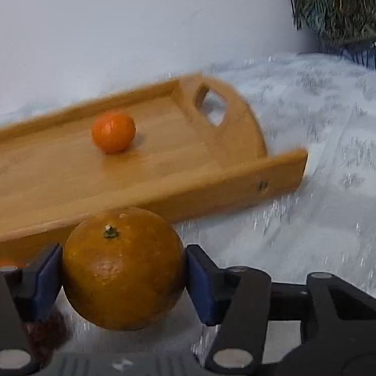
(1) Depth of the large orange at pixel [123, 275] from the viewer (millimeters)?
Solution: approx. 111 millimeters
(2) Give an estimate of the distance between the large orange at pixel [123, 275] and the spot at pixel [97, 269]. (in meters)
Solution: approx. 0.009 meters
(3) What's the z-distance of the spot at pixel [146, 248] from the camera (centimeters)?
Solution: approx. 11.6 centimeters
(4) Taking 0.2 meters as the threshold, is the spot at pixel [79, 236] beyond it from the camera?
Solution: no
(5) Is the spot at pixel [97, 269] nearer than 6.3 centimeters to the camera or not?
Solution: no
